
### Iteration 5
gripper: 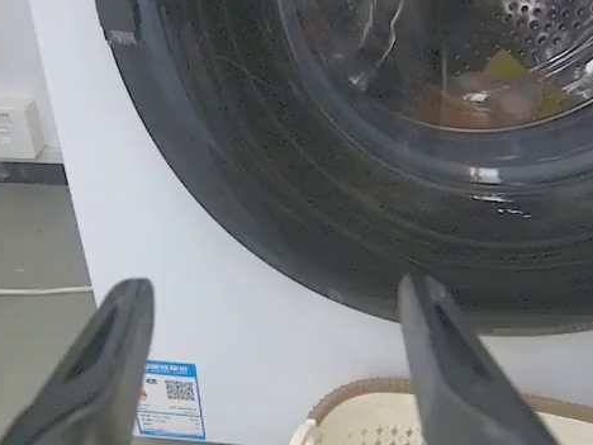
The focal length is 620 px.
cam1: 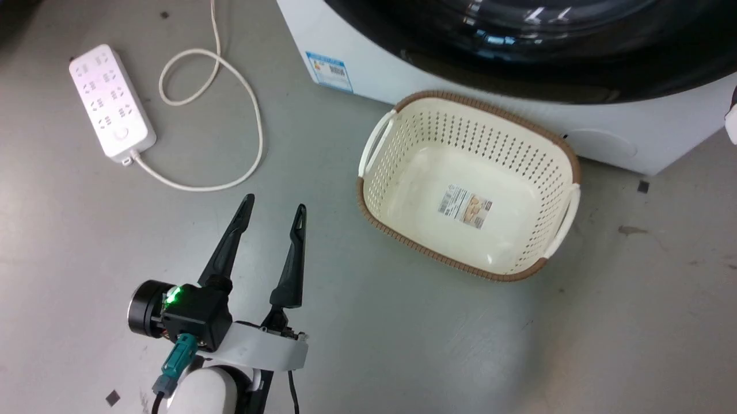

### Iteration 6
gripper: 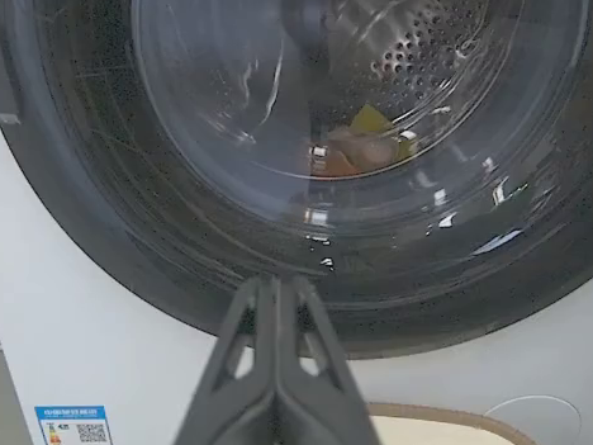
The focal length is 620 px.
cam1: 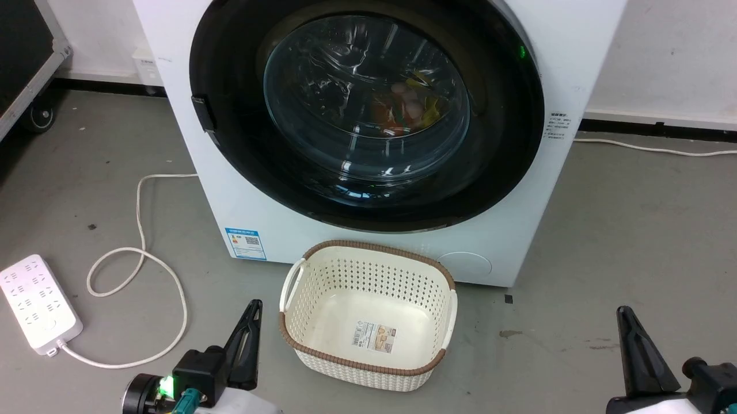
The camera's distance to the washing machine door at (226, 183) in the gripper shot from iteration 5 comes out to 16.2 in.
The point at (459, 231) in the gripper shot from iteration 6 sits 19.1 in from the camera.
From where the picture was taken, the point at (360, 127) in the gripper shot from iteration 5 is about 17.4 in away.
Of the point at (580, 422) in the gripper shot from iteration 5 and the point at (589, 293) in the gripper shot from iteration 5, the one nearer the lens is the point at (589, 293) in the gripper shot from iteration 5.
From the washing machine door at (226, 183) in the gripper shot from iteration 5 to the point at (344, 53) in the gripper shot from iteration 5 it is 4.6 in.
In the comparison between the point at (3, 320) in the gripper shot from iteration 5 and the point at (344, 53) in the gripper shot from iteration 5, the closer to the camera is the point at (344, 53) in the gripper shot from iteration 5.
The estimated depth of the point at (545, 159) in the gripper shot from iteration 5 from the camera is 17.6 in.
